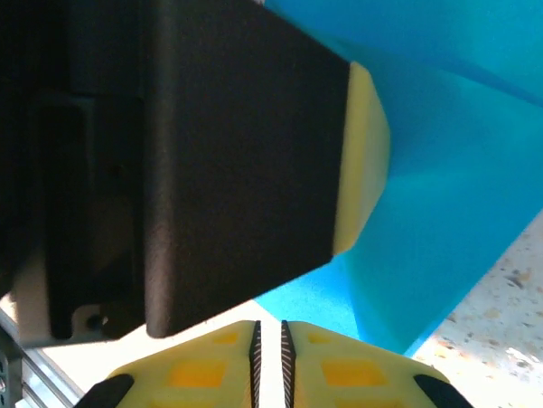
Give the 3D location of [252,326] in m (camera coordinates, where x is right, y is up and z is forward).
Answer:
(-0.005, -0.029, 0.083)

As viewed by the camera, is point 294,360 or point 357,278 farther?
point 357,278

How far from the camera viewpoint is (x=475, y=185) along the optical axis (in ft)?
0.296

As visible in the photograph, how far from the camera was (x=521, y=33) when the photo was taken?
0.080 meters

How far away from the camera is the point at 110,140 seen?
5.6 centimetres

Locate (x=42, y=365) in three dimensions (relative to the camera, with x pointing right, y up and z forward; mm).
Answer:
(-168, -118, 252)

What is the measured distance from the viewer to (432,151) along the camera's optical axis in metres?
0.094

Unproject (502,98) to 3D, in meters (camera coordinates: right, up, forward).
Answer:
(0.055, 0.025, 0.084)

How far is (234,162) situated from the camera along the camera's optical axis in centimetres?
5.7

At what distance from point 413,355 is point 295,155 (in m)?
0.081

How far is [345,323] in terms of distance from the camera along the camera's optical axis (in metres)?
0.116

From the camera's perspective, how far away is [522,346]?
3.58 inches

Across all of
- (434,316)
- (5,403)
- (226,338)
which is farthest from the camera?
(5,403)

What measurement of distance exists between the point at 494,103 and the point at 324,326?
8.3 cm

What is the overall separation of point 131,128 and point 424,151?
7.4 cm

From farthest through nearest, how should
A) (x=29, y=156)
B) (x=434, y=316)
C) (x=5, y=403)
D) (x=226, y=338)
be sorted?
1. (x=5, y=403)
2. (x=434, y=316)
3. (x=226, y=338)
4. (x=29, y=156)

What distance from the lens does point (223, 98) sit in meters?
0.054

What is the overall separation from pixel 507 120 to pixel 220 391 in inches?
3.39

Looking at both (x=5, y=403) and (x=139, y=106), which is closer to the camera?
(x=139, y=106)

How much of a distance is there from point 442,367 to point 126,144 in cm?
10.3

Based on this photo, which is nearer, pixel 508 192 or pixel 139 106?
pixel 139 106

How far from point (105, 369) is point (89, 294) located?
17.8 cm

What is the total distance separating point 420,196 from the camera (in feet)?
0.319
